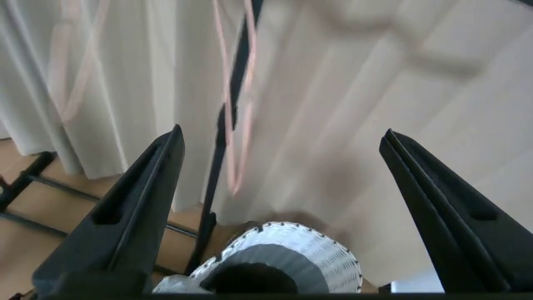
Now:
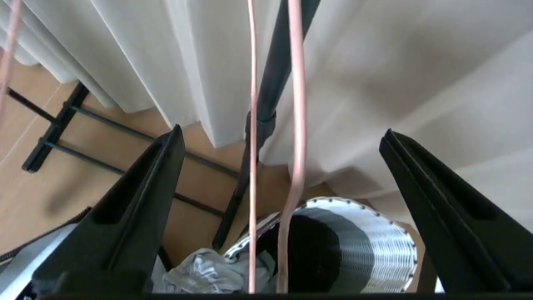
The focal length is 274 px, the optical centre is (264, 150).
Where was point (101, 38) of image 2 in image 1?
[88, 100]
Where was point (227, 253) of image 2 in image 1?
[193, 274]
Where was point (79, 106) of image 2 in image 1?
[37, 175]
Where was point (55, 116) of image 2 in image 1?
[10, 183]
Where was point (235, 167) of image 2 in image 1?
[193, 229]
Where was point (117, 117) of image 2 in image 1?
[76, 184]
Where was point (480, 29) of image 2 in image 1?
[349, 75]
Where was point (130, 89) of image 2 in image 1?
[98, 152]
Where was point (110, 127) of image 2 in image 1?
[67, 195]
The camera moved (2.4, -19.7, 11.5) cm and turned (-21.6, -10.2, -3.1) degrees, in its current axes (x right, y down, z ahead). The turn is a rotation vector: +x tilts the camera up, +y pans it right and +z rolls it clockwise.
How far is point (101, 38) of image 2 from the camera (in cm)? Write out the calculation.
In image 1: (88, 100)
Lens distortion: small
With the camera's turn undone = (88, 100) rotated by (21.6, 10.2, 3.1) degrees = (136, -19)
Disparity in y = -19 − 38 = -57 px
Pixels from centre = -19 − 150 = -169 px
Depth = (focal length × move down − pixels from centre × move ahead) / disparity = (274 × (-19.7) − (-169) × 11.5) / (-57) = (-5397.8 − (-1943.5)) / (-57) = -3454.3 / (-57) = 60.6 cm
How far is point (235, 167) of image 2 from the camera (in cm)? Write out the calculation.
In image 1: (193, 229)
Lens distortion: small
With the camera's turn undone = (193, 229) rotated by (21.6, 10.2, 3.1) degrees = (244, 120)
Disparity in y = 120 − 167 = -47 px
Pixels from centre = 120 − 150 = -30 px
Depth = (focal length × move down − pixels from centre × move ahead) / disparity = (274 × (-19.7) − (-30) × 11.5) / (-47) = (-5397.8 − (-345)) / (-47) = -5052.8 / (-47) = 107.5 cm
